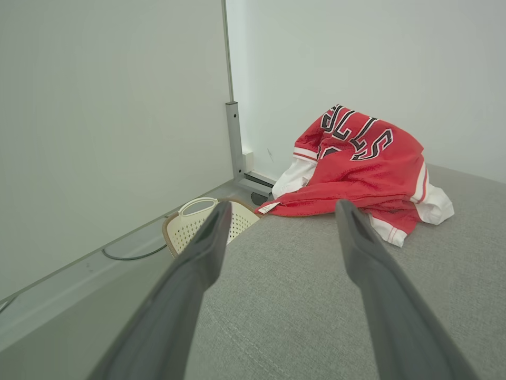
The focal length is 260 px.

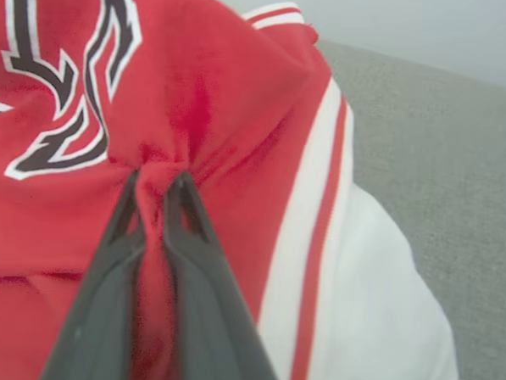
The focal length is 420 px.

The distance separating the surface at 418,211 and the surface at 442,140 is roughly 2.9in.
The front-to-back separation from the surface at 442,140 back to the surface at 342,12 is 6.2in.
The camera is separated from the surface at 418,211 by 9.2in.
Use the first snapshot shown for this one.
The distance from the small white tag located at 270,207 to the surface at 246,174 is 27.2in.
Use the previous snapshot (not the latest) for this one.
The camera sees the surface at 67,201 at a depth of 25.9in.
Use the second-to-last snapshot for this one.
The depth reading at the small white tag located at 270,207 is 16.3in.
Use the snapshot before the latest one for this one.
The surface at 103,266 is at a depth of 31.2in.
